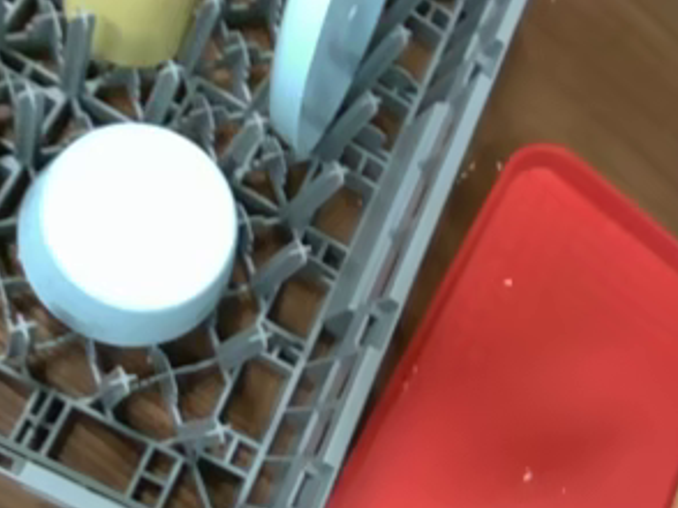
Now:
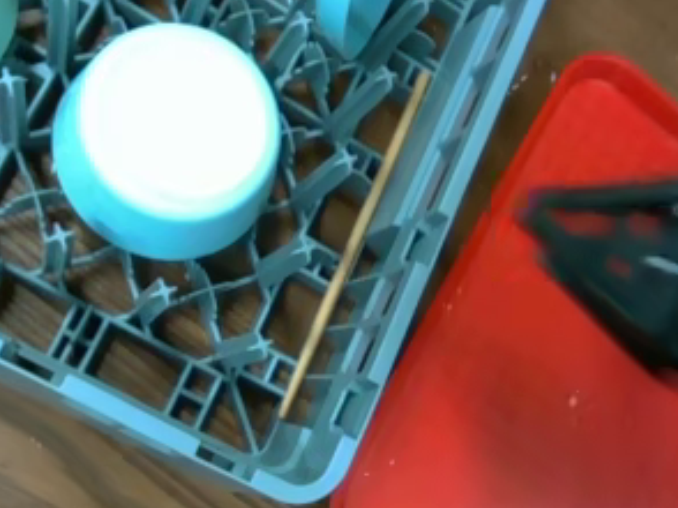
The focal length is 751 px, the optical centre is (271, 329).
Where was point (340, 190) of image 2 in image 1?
[297, 276]
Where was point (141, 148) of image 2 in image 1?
[103, 241]
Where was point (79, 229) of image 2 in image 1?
[43, 316]
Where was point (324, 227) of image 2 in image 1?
[282, 311]
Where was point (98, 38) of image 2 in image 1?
[64, 131]
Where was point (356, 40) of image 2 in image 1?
[310, 134]
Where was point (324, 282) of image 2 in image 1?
[283, 365]
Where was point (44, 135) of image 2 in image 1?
[10, 224]
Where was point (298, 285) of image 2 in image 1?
[258, 366]
